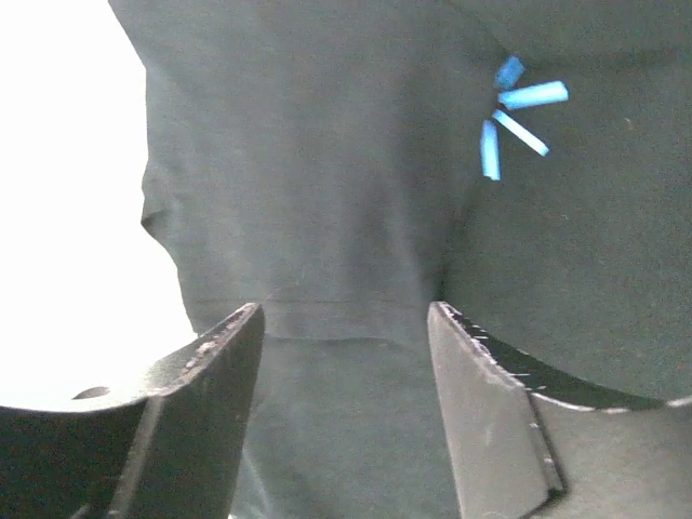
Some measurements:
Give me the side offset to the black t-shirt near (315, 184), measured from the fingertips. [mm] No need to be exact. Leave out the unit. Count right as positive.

-12

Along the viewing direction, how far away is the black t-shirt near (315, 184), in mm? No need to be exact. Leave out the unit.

206

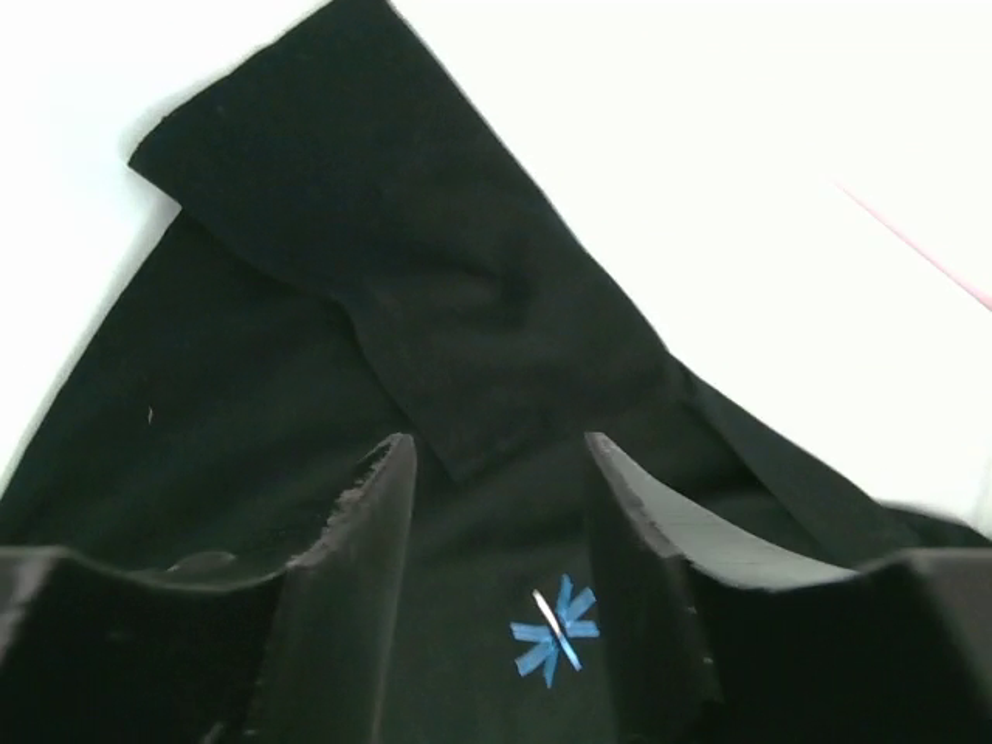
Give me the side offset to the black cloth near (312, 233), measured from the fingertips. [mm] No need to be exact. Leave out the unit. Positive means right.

-66

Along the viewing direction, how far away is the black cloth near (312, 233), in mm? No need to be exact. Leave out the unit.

220

